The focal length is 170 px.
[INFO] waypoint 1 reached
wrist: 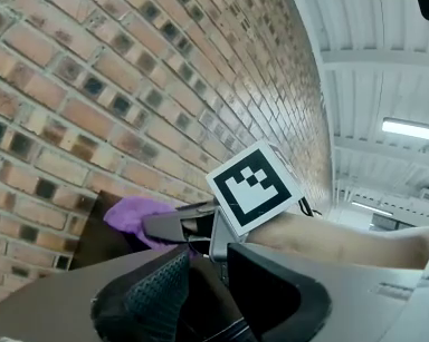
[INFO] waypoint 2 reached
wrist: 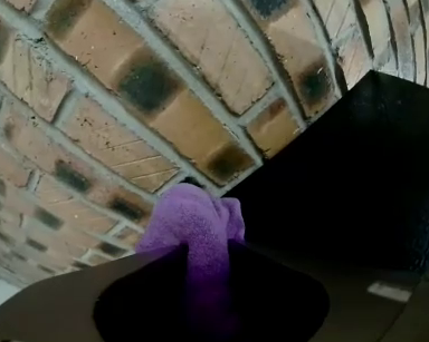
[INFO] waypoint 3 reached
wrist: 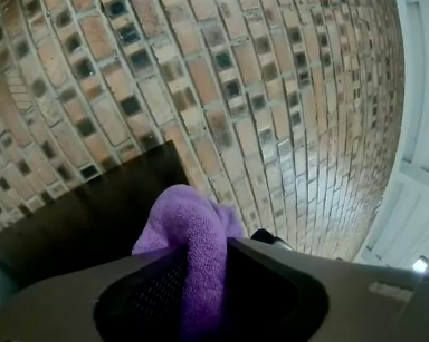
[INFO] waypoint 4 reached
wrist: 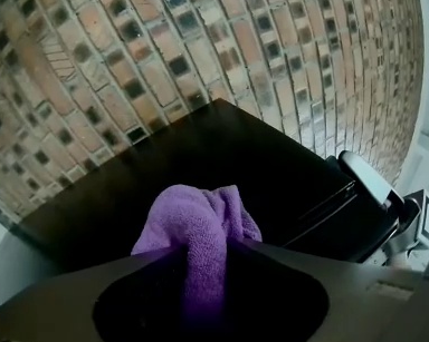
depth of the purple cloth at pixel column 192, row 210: 10.1 cm
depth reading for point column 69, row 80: 28.8 cm
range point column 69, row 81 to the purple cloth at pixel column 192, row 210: 44.8 cm
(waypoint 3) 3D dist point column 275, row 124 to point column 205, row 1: 37.9 cm
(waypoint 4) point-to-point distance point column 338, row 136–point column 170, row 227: 76.8 cm
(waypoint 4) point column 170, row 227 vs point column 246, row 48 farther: point column 246, row 48
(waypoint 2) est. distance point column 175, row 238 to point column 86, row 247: 24.7 cm
